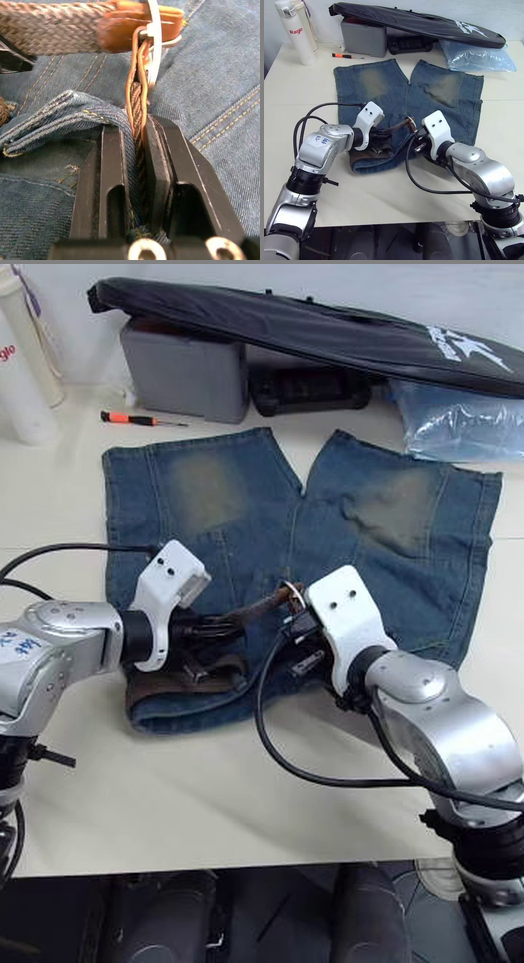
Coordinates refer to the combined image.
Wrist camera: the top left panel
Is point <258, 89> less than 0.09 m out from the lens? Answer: No
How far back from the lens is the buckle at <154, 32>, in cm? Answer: Approx. 9.0 cm
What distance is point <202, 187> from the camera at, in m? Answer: Approx. 0.060 m
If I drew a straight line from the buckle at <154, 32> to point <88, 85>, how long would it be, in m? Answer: Approx. 0.088 m
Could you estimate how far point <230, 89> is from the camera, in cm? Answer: Approx. 15.6 cm
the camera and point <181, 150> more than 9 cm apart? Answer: No
